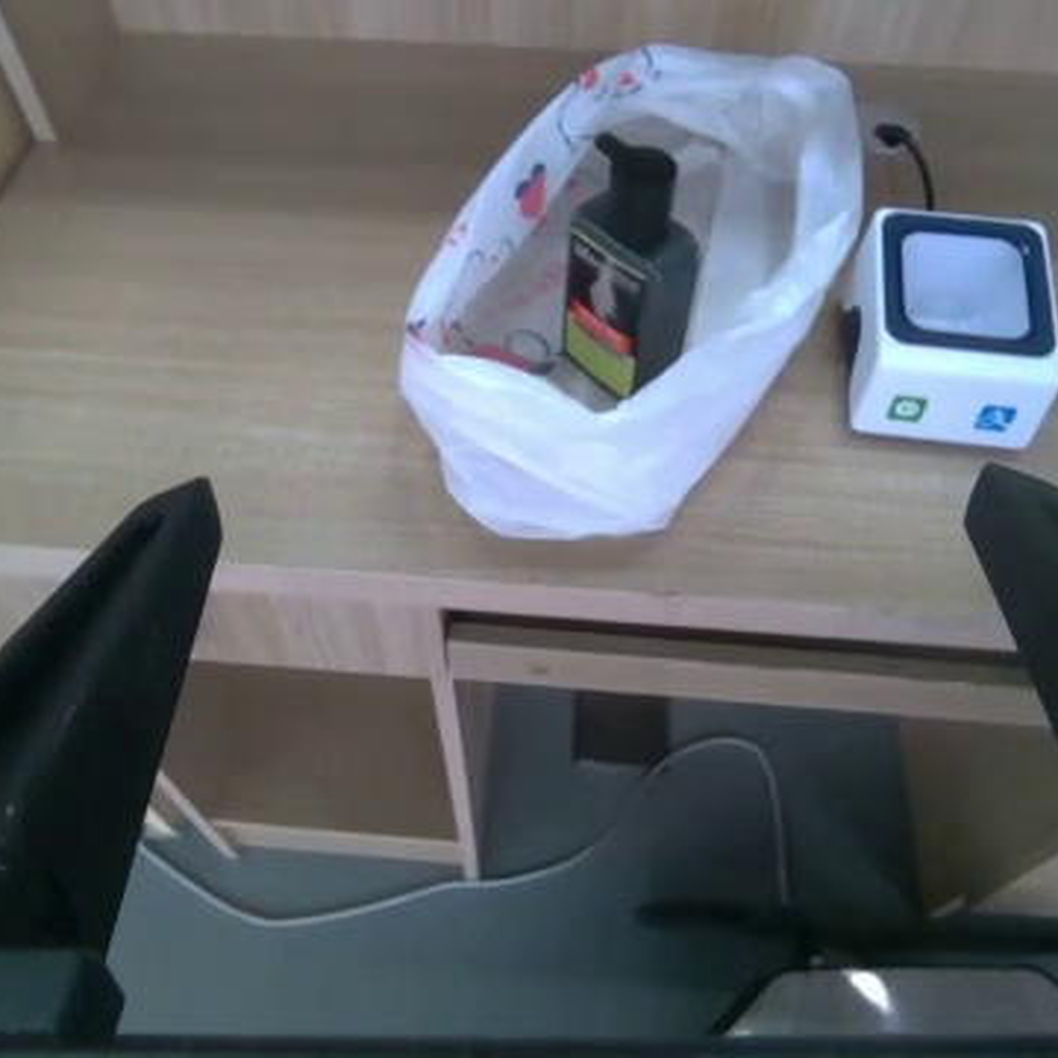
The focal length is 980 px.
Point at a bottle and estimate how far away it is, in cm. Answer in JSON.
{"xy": [633, 260], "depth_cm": 44.0}
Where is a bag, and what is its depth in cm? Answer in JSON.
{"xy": [562, 471], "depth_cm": 41.3}
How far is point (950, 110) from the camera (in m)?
0.660
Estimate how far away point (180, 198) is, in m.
0.603
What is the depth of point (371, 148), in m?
0.633
